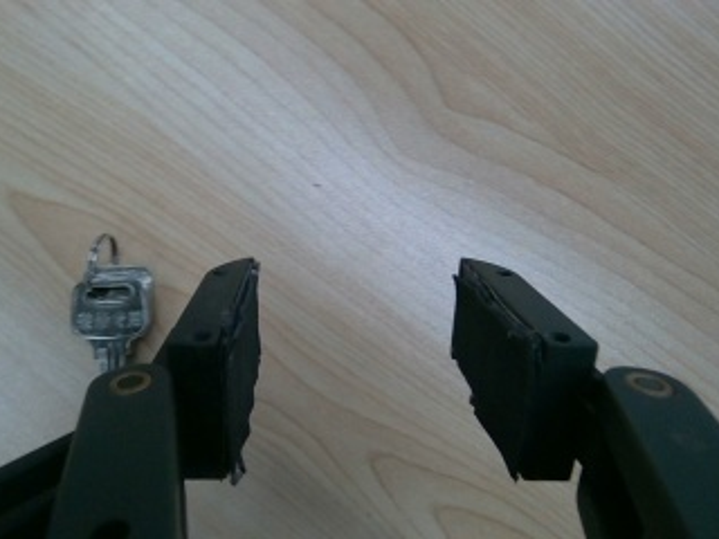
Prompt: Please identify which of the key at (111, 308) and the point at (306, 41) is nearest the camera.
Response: The key at (111, 308) is nearer the lens.

